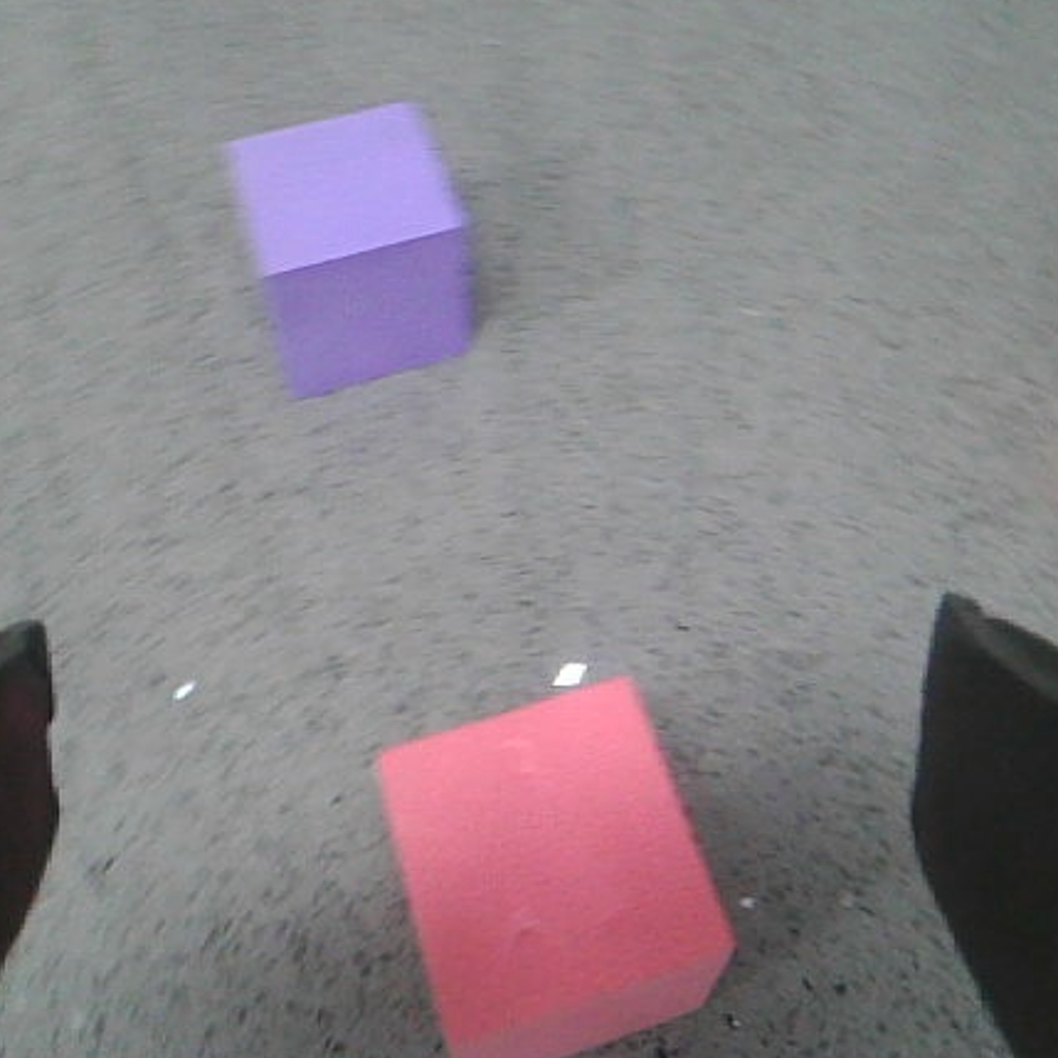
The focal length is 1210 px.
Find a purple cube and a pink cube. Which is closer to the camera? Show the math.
Purple cube: pixel (351, 210), depth ≈ 36.3 cm
Pink cube: pixel (570, 926), depth ≈ 24.3 cm
Compare the depths: 24.3 < 36.3
Closer to the camera: pink cube
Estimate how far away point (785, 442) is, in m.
0.380
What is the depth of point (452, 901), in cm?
24.7
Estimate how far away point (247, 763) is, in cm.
32.6
